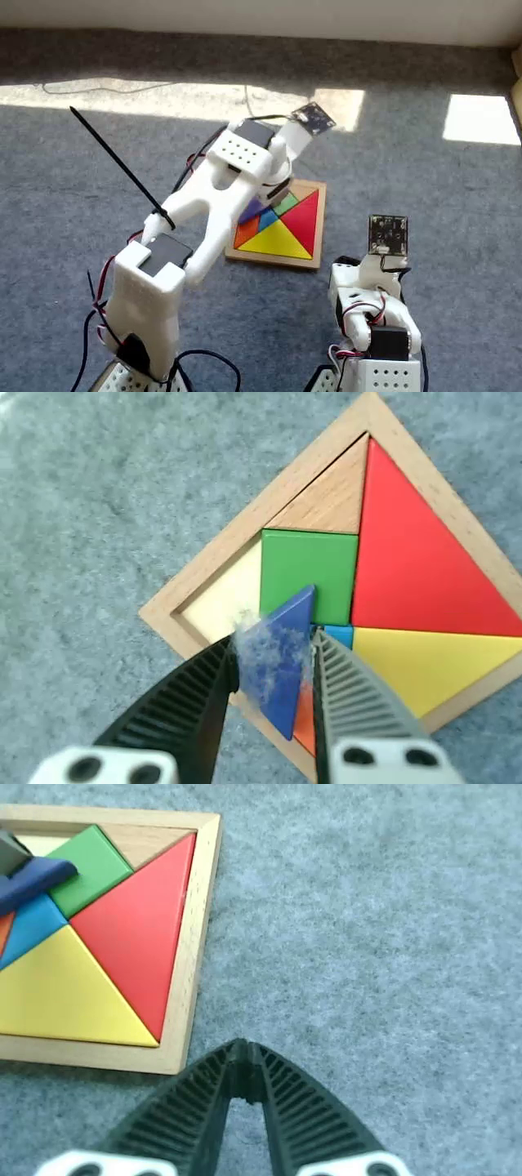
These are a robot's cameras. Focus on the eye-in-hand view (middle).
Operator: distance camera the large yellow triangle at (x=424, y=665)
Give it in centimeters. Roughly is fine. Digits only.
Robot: 14
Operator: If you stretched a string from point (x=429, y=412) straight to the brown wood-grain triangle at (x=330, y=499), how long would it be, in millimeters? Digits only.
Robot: 44
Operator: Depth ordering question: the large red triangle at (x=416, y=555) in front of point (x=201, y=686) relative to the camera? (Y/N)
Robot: N
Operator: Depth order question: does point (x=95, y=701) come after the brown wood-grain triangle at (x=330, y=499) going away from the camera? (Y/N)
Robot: Y
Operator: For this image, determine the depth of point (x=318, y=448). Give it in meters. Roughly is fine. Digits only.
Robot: 0.13
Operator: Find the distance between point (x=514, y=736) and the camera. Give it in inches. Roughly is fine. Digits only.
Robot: 6
